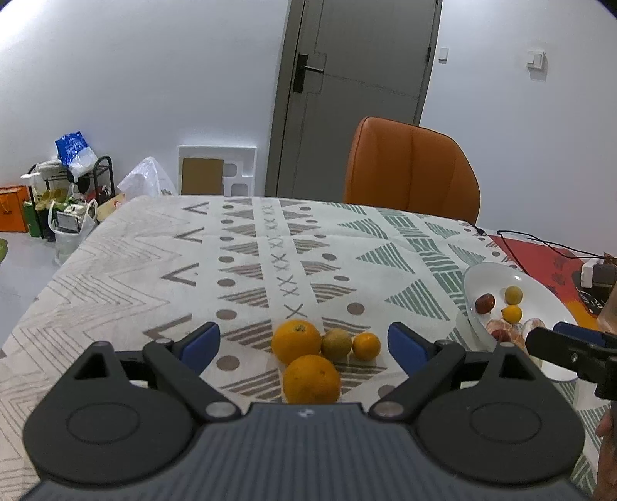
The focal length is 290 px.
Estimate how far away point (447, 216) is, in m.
0.824
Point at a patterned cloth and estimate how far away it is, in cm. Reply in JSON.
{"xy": [154, 269], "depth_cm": 29.1}
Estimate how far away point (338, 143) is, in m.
1.617
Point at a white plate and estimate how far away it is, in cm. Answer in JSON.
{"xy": [498, 275], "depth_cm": 34.2}
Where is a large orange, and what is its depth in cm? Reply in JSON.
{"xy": [311, 380], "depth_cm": 18.2}
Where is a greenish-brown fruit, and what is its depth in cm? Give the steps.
Location: (336, 344)
Opposite edges: (336, 328), (336, 361)
Size in the image = 361 - 328 = 33 px
Real size ≈ 2.8 cm
Depth = focal length * real size / size in the image = 290 * 2.8 / 33 = 24.6 cm
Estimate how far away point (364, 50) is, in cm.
131.0
